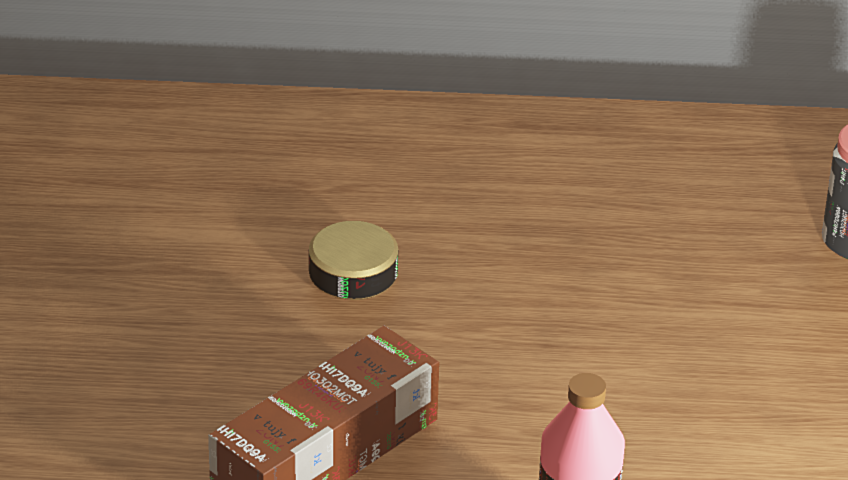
the spot at pixel (82, 174) camera distance = 2.75 m
the spot at pixel (590, 446) camera distance = 2.22 m
the can at (353, 260) camera distance = 2.60 m
the bottle at (582, 436) camera distance = 2.22 m
the box at (333, 415) camera distance = 2.38 m
the spot at pixel (119, 151) camera distance = 2.78 m
